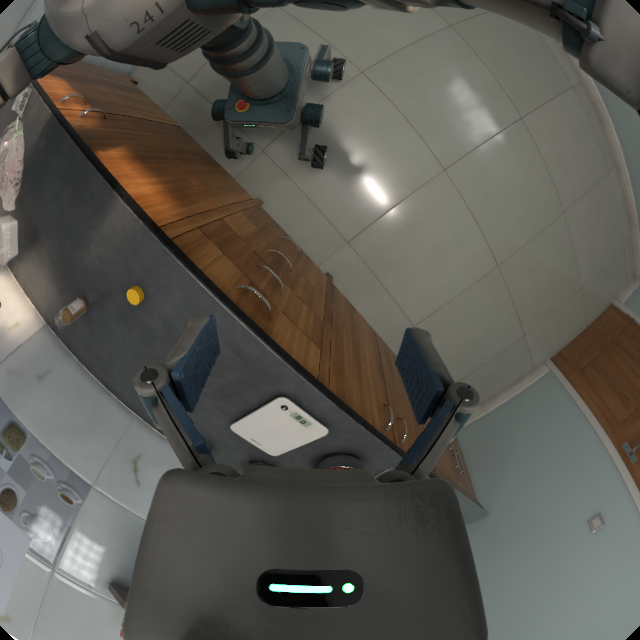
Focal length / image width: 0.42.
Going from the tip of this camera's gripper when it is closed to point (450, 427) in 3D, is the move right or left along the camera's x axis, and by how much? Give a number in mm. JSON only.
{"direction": "right", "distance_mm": 54}

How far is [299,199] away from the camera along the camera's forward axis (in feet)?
3.76

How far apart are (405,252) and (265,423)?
1020 mm

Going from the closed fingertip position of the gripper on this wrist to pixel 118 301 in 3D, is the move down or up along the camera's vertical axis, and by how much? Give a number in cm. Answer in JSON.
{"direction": "up", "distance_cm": 5.3}

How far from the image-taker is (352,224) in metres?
1.19

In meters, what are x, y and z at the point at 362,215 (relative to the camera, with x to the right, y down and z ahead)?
(0.198, -0.487, 1.167)

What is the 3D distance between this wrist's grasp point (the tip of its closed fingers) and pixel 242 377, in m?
0.48

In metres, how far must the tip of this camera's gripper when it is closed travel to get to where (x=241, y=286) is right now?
0.48

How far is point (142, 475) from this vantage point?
1.951ft

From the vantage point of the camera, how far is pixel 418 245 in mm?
1216

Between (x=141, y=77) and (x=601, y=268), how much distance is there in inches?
124.25

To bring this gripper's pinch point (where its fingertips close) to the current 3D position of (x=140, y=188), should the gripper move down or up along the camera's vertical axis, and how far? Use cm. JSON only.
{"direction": "up", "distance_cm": 31.3}

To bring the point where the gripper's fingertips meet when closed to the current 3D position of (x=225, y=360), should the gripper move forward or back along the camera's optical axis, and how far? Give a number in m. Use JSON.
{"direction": "forward", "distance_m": 0.416}

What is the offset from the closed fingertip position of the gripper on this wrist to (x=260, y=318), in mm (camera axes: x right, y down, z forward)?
(-128, -14, 451)

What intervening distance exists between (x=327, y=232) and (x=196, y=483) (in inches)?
49.52

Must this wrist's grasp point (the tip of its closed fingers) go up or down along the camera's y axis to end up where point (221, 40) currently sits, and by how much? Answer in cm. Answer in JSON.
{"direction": "up", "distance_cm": 53.5}

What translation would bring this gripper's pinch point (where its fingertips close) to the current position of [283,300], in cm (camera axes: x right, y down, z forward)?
(-9.6, -6.4, 59.5)

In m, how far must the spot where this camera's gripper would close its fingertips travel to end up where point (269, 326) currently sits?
0.47

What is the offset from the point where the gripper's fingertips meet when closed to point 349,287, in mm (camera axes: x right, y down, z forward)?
(156, -176, 1215)

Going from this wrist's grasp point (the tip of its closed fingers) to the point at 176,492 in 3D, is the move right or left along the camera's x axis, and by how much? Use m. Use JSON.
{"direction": "left", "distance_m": 0.025}
